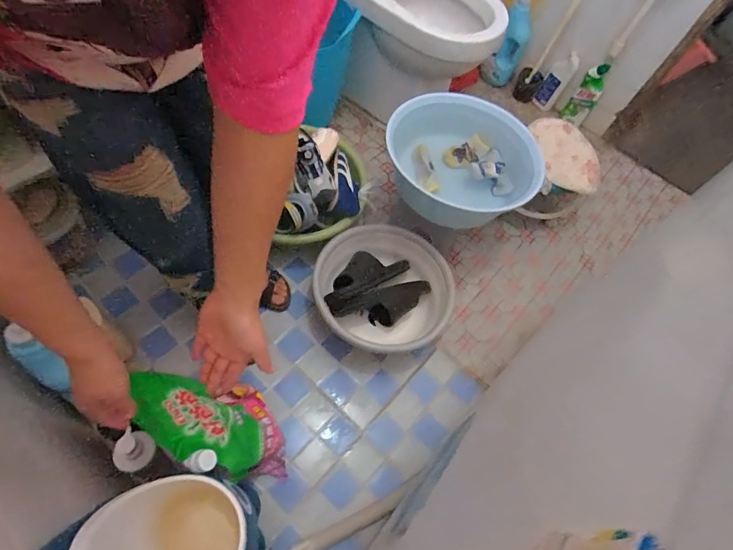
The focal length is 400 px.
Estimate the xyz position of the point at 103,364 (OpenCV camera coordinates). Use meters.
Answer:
(-0.294, 0.100, 0.447)

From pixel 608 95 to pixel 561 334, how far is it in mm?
905

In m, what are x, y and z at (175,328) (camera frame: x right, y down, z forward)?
(-0.488, 0.138, 1.024)

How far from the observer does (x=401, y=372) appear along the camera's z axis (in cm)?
102.4

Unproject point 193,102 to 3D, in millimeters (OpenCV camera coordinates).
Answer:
(-222, -221, 512)

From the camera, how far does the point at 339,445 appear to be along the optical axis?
0.917 metres

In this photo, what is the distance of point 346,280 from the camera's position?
3.494 feet

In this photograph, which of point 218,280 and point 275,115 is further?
point 218,280

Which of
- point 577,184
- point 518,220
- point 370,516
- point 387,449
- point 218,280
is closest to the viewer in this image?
point 218,280

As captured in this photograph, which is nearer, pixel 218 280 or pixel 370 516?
pixel 218 280

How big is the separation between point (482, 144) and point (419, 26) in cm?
56.6

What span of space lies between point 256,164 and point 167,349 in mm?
800

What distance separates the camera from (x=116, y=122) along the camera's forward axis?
0.470 m

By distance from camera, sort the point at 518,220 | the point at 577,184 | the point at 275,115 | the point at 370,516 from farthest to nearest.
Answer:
the point at 518,220 > the point at 577,184 > the point at 370,516 > the point at 275,115

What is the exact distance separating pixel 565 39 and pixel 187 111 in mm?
1471

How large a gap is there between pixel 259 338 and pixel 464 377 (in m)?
0.745

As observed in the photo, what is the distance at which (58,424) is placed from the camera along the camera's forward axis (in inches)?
27.98

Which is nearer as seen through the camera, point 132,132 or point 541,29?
point 132,132

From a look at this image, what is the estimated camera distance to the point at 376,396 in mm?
1009

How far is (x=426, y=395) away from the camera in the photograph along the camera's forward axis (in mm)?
1030

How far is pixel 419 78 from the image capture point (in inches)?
56.01

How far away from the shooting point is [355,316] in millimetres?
1087

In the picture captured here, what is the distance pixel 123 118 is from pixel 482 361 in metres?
0.988
